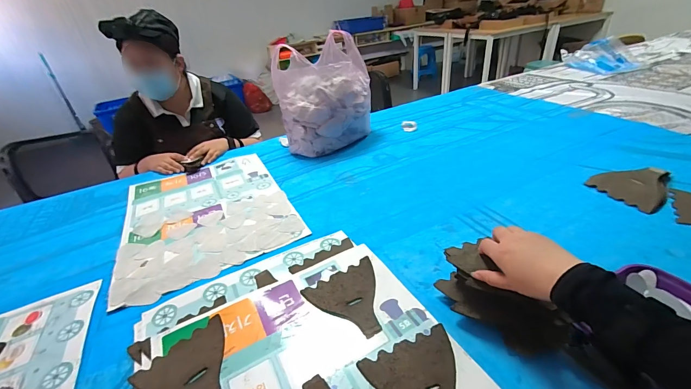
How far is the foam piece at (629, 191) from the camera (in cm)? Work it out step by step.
Opposite edges: (586, 180), (667, 200)
Physical size ≈ 17.8 cm
Apparent size = √((667 - 586)² + (200 - 180)²) = 83 px
Focal length ≈ 320 px
Depth = focal length × physical size / apparent size = 320 × 17.8 / 83 = 68.6 cm
